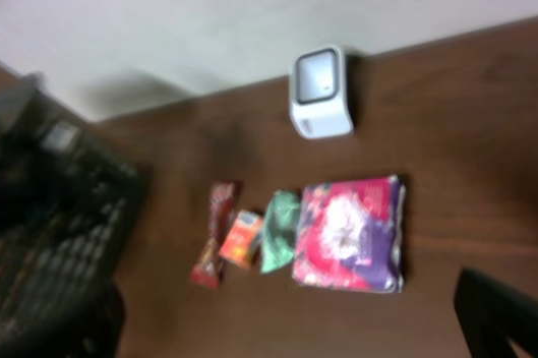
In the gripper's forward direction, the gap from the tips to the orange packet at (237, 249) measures 32 cm.
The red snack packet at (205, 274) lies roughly 44 cm from the fingertips.
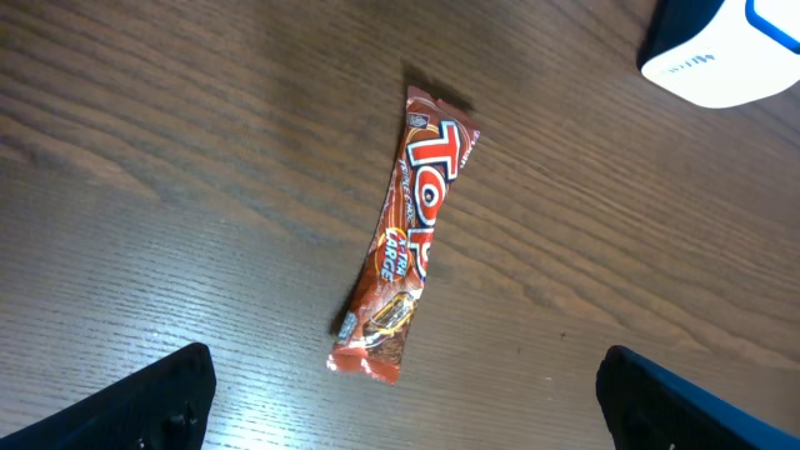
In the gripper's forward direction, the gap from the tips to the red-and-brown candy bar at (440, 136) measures 15 cm.
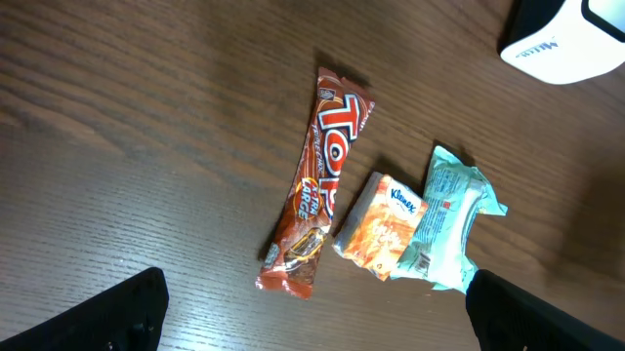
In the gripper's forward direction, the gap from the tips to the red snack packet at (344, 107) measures 15 cm.
